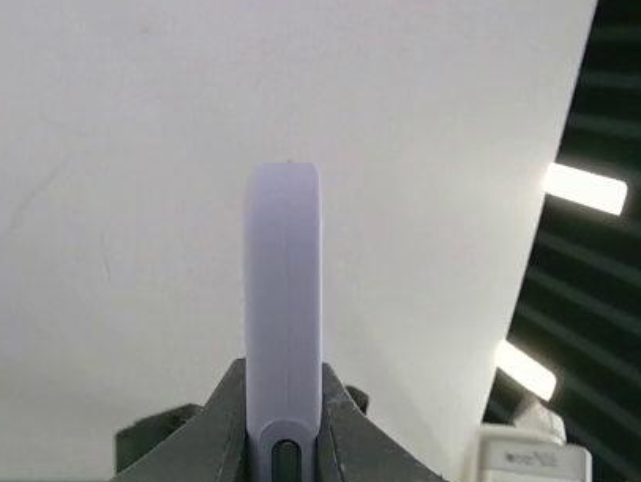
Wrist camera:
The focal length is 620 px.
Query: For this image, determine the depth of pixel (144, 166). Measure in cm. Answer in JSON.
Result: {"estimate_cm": 67.7}
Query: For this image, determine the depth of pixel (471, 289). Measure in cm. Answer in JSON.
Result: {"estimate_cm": 86.4}
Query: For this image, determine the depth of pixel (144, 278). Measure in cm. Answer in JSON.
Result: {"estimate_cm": 70.6}
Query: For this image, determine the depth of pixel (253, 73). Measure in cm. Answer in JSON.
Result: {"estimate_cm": 69.4}
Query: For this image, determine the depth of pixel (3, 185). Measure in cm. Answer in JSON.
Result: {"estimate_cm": 63.8}
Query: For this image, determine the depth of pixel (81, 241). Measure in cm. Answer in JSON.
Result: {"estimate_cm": 67.2}
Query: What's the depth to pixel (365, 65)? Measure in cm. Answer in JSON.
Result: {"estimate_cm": 73.4}
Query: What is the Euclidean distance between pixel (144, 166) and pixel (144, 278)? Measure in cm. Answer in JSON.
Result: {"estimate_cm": 12.8}
